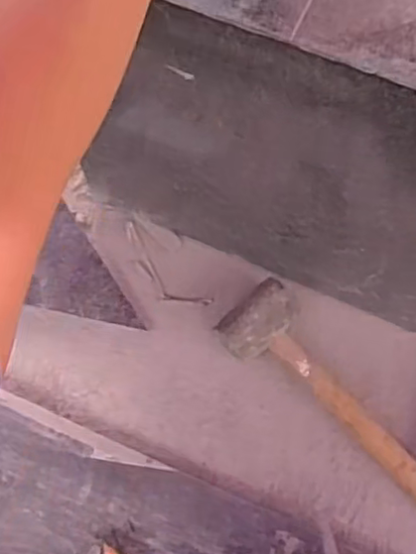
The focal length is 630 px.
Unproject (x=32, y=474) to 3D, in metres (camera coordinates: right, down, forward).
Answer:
(-0.197, 0.221, 0.706)

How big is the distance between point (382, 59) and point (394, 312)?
1.282 ft

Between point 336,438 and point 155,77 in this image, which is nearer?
point 155,77

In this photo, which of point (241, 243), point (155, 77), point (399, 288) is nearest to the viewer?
point (155, 77)

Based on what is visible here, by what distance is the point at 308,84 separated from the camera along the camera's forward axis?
44.4cm

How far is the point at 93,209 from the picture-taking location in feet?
2.79

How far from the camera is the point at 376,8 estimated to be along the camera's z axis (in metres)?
0.42

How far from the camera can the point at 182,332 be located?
2.595 ft

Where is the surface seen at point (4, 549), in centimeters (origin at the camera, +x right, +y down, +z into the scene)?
(-22.0, 29.5, 68.1)

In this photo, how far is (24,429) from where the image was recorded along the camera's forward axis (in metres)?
0.72

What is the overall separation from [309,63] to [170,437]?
0.49 m

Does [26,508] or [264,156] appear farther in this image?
[26,508]

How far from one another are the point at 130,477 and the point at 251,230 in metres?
0.31

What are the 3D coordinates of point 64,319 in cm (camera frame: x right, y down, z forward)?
(-18.0, 5.3, 78.5)

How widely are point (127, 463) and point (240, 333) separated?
0.637 feet

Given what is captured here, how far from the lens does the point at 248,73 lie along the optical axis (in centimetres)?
46.2

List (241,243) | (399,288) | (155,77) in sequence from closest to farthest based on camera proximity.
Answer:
(155,77), (399,288), (241,243)

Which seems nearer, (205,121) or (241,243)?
(205,121)

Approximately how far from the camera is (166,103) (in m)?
0.55

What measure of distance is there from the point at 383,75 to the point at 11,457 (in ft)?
1.83

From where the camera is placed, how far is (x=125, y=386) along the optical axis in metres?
0.78

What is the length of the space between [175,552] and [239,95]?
1.576 feet

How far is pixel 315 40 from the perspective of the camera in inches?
16.31
